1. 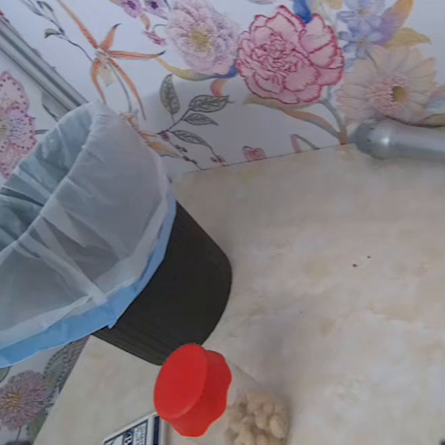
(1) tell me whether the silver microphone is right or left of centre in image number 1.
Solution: Right.
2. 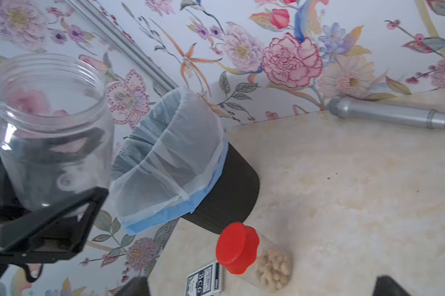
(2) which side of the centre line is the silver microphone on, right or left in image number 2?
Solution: Right.
